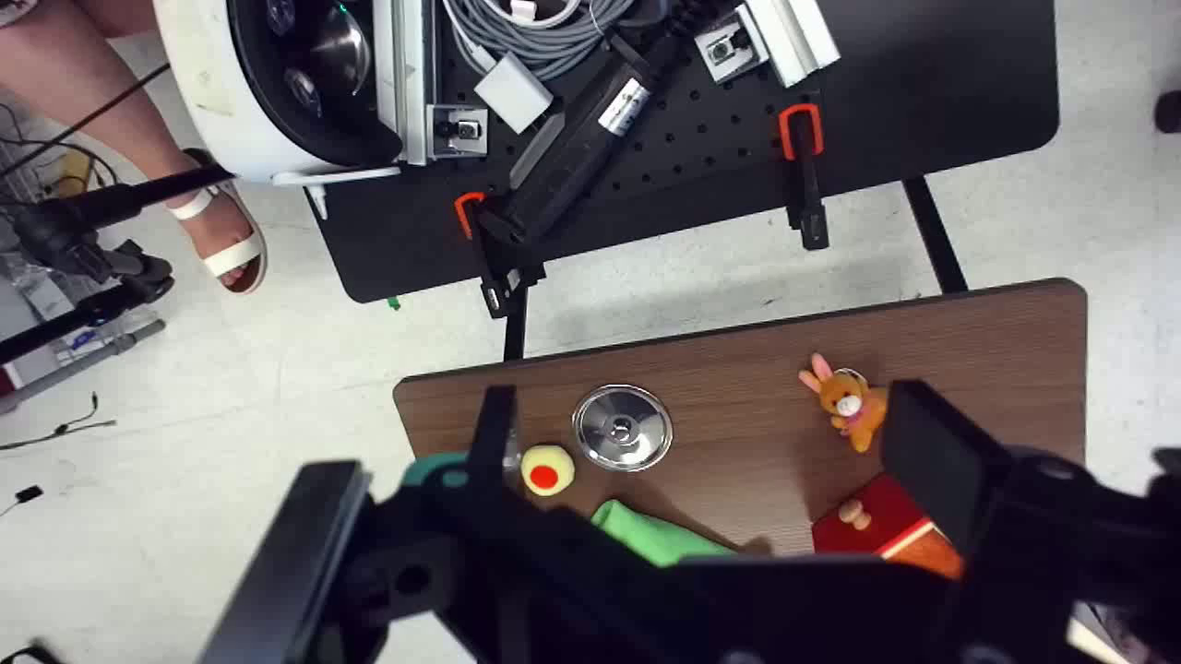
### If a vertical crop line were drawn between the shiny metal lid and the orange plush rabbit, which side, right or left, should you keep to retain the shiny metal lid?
Left.

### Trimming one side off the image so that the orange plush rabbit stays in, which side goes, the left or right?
Left.

